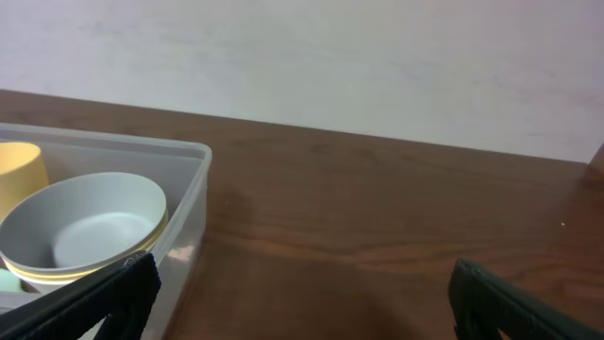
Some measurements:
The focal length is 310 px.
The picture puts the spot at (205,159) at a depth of 28.6 cm.
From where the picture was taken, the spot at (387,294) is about 29.5 cm away.
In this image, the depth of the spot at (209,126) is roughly 57.8 cm.
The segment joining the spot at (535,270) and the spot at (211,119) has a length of 55.4 cm.
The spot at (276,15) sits 50.9 cm from the camera.
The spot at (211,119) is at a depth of 60.5 cm.
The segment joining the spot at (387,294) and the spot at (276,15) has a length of 45.1 cm.
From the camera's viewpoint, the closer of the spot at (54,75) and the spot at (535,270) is the spot at (535,270).
